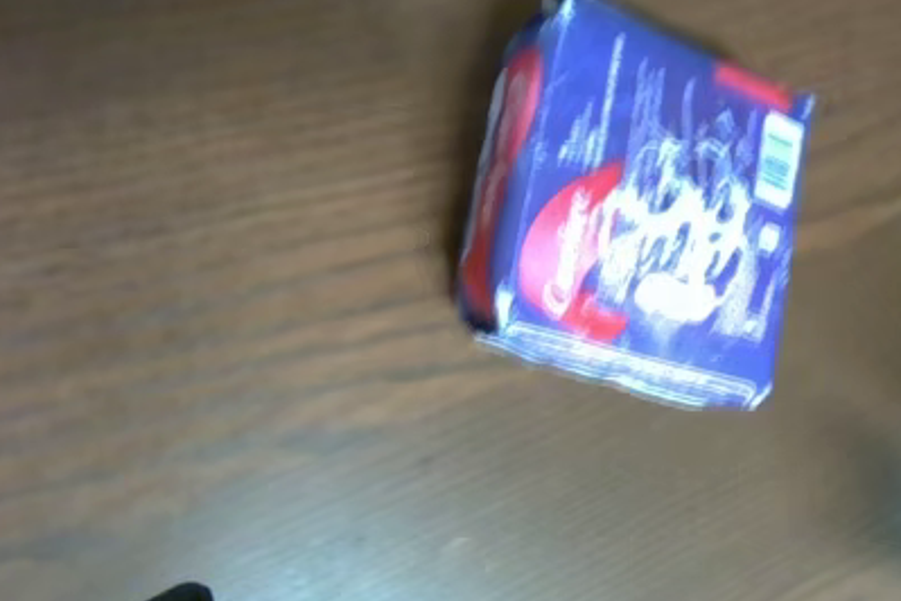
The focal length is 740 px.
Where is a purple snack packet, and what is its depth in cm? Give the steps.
Pixel: (635, 195)
Opposite edges: (604, 380), (672, 37)
Apparent size = √((672 − 604)² + (380 − 37)²) = 350 px
Real size ≈ 12.9 cm
Distance = focal length × real size / apparent size = 740 × 12.9 / 350 = 27.3 cm
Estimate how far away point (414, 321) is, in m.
0.287
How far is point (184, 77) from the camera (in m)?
0.249
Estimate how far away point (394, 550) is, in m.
0.285
